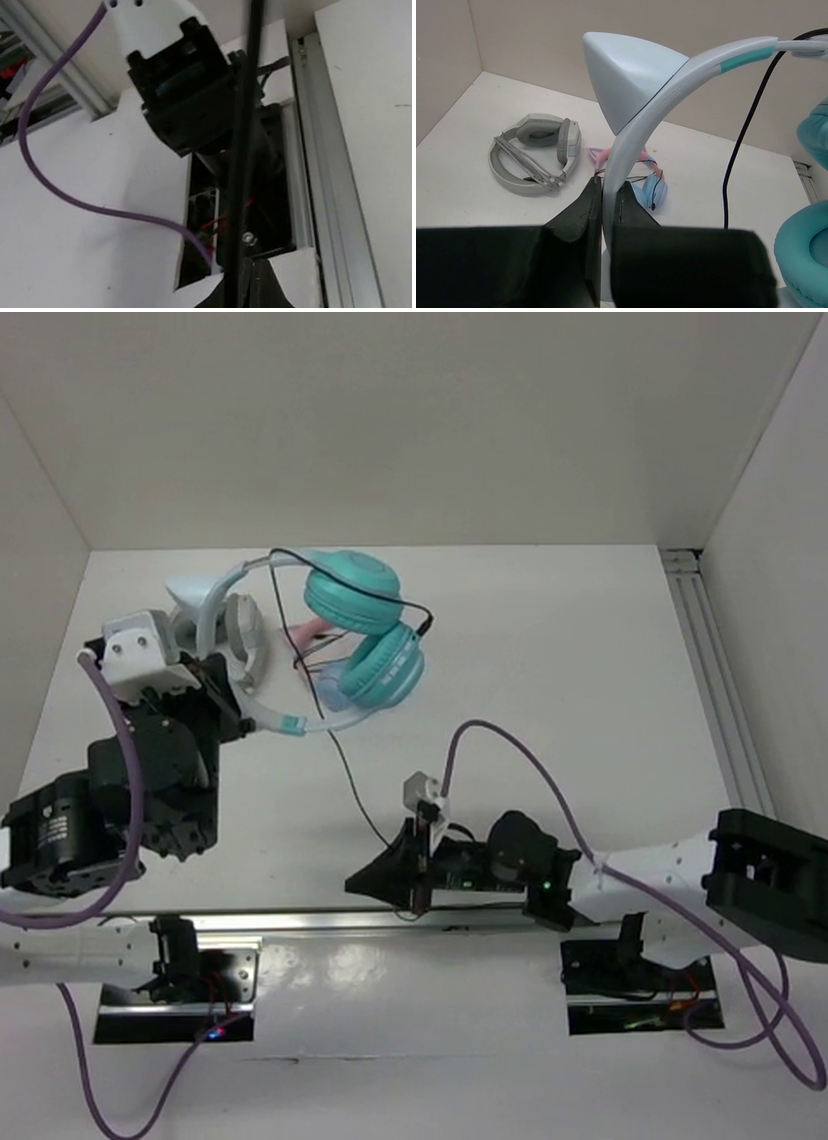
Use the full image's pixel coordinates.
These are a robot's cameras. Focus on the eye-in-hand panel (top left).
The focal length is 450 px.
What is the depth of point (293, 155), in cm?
43.3
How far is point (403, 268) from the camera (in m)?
0.310
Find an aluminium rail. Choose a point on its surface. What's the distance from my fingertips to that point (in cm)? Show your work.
Where the fingertips would meet: at (252, 270), depth ~ 14.9 cm
Aluminium rail: at (323, 204), depth ~ 38.5 cm
Forward = object depth - fingertip depth = 38.5 - 14.9 = 23.6 cm
Right of the fingertips ~ 5.2 cm
Down from the fingertips ~ -2.6 cm
Total distance = sqrt(forward**2 + right**2 + down**2) = sqrt(23.6**2 + 5.2**2 + (-2.6)**2) = 24.3 cm
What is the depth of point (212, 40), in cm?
31.9
